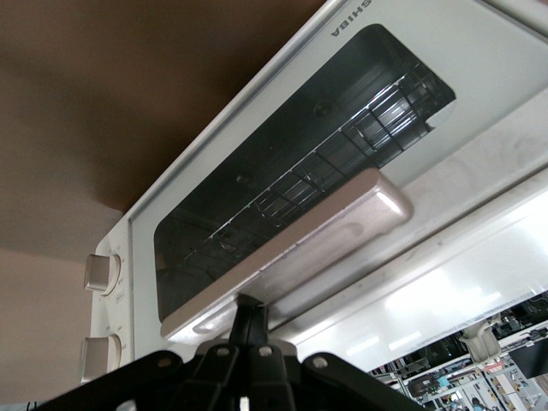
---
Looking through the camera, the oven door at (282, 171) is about 21.8 cm away.
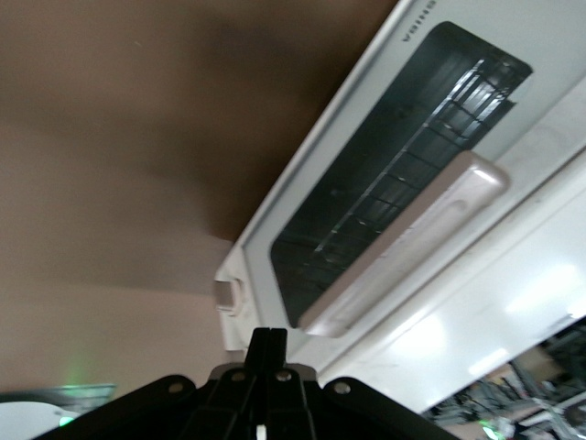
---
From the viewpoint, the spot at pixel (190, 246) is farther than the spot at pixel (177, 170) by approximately 7.5 cm.
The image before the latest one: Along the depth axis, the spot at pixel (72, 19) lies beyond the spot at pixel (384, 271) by 6.7 cm.
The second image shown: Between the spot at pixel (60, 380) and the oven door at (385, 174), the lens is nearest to the oven door at (385, 174).
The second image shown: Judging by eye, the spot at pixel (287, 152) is 34.2 cm from the camera.
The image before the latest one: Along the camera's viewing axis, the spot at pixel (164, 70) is 24.5 cm out.
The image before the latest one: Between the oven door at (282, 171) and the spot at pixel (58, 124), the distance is 18.1 cm.
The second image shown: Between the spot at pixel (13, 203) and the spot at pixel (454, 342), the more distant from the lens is the spot at pixel (13, 203).
